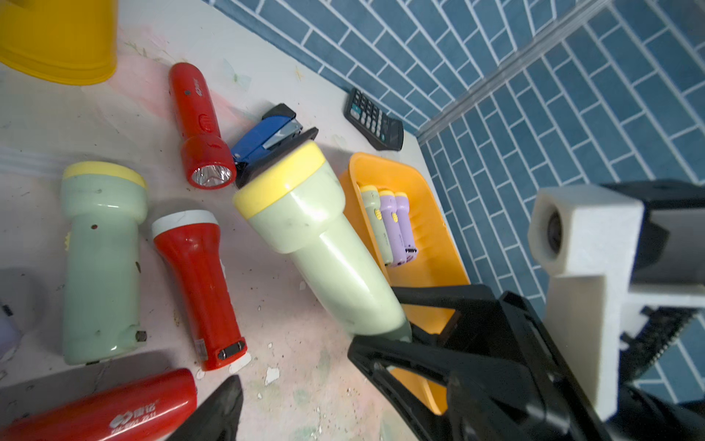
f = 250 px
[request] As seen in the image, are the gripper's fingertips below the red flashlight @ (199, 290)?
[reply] yes
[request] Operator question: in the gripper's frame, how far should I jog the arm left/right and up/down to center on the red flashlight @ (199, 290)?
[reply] left by 0.113 m; down by 0.034 m
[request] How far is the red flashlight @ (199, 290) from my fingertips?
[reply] 0.150 m
